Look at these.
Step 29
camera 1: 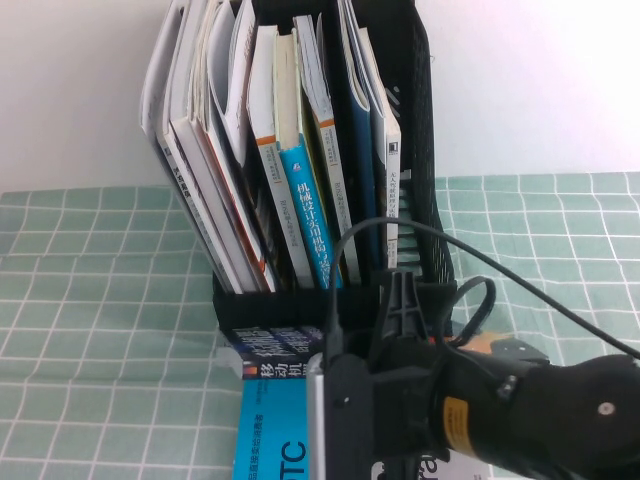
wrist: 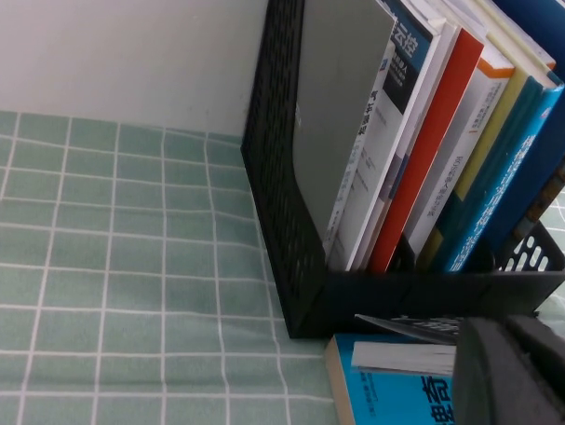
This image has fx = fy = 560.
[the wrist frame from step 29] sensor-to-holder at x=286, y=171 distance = 52.2 cm
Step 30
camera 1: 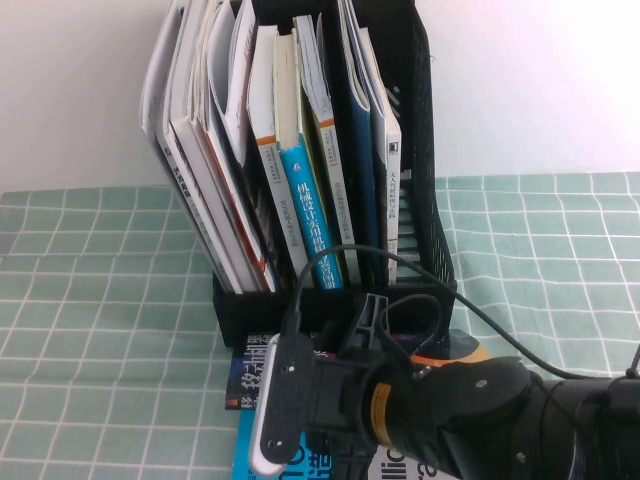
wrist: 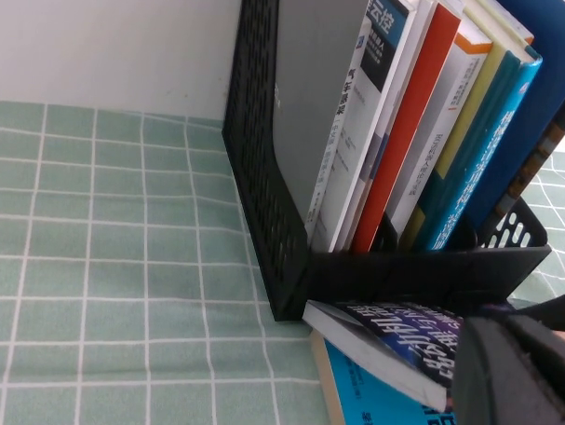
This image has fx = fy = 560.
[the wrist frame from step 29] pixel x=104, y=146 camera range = 61.7 cm
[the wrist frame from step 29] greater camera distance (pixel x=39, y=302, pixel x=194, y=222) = pixel x=194, y=222
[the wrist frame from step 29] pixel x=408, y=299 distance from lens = 49.0 cm
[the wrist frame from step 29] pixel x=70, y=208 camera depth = 54.5 cm
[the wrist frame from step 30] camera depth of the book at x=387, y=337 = 41.0 cm
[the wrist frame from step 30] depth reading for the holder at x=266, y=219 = 53.2 cm
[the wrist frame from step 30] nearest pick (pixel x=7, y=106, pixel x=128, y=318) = pixel x=128, y=318
